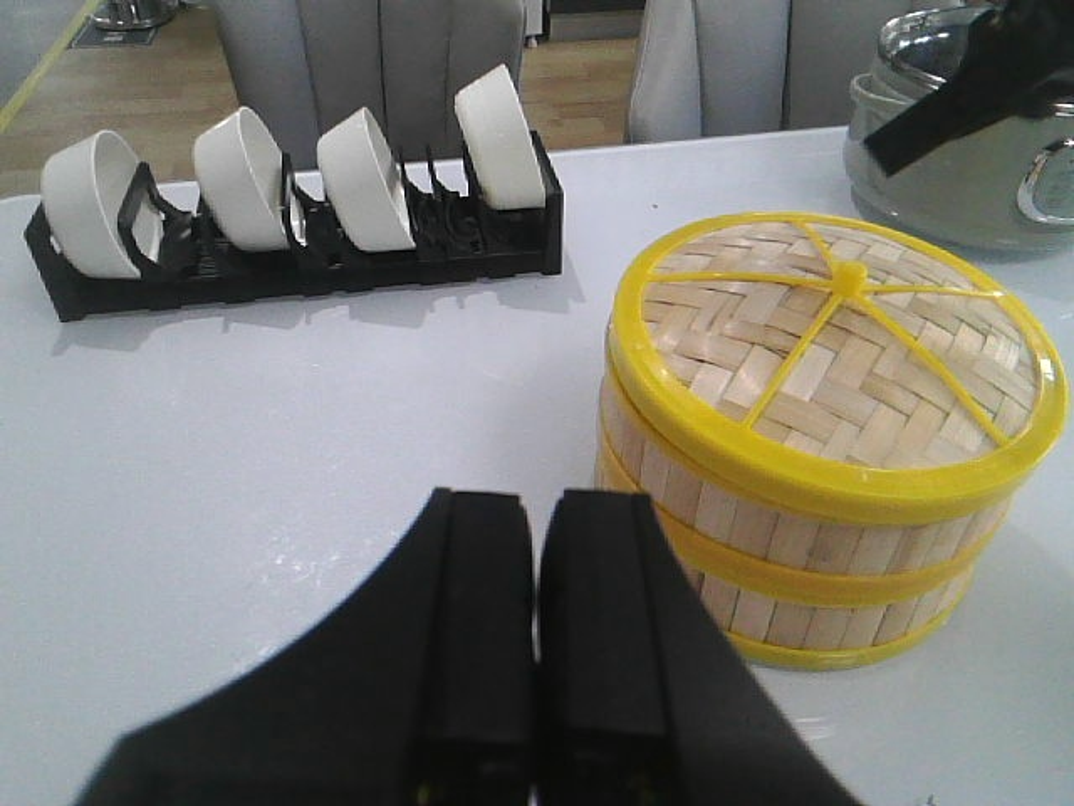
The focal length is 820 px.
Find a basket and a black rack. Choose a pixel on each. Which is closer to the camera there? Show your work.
Basket: pixel (833, 403), depth ≈ 37.1 cm
Black rack: pixel (467, 242), depth ≈ 70.8 cm
Compare the depths: 37.1 < 70.8
Answer: basket
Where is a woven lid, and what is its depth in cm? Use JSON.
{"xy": [844, 373], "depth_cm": 38.1}
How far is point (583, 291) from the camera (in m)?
0.694
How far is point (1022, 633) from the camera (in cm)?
44.3
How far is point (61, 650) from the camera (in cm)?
43.1
